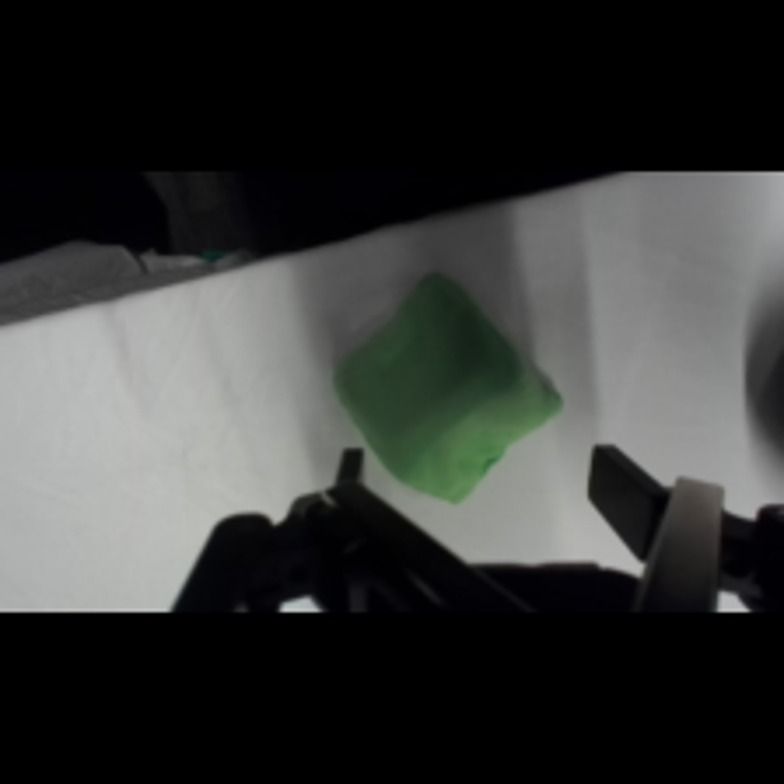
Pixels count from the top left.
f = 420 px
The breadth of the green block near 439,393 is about eight centimetres.
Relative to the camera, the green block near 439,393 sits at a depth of twenty centimetres.
